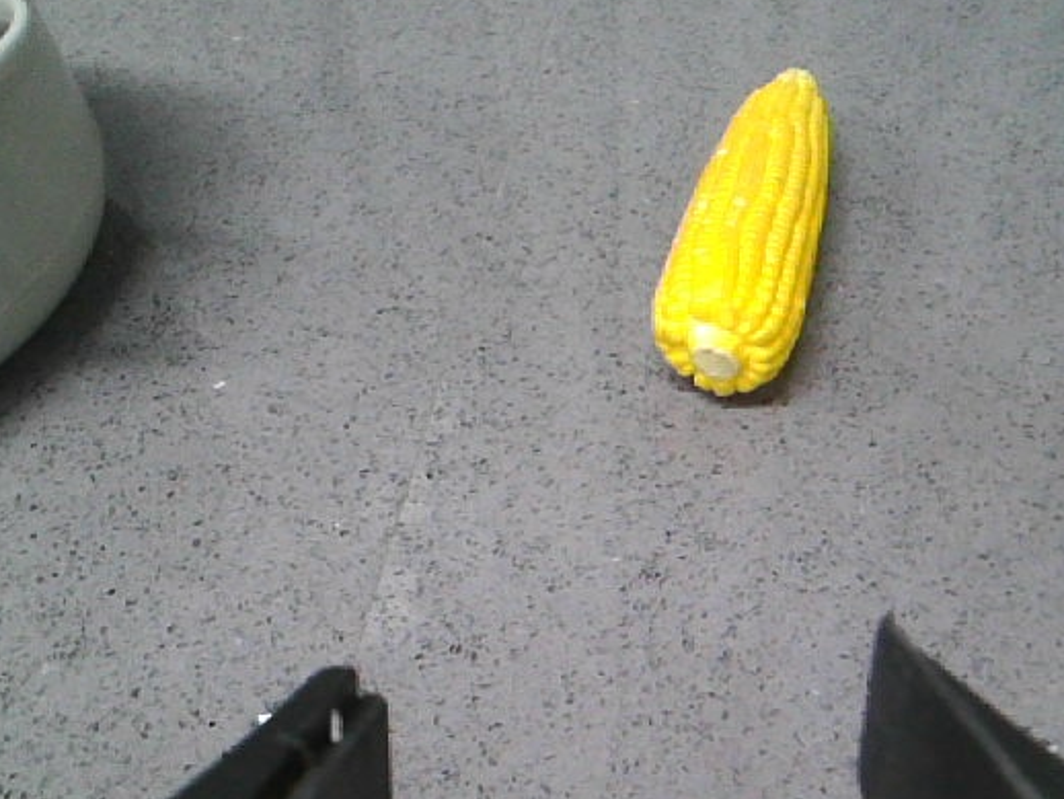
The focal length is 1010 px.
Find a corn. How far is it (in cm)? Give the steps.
Location: (736, 282)
Edges: (689, 207), (817, 252)
Apparent span = √((817 - 689)² + (252 - 207)²) = 136 px
True span ≈ 4.9 cm
Depth = focal length × true span / apparent span = 1010 × 4.9 / 136 = 36.4 cm
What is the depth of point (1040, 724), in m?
0.287
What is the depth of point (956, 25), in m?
0.519
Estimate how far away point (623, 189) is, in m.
0.440
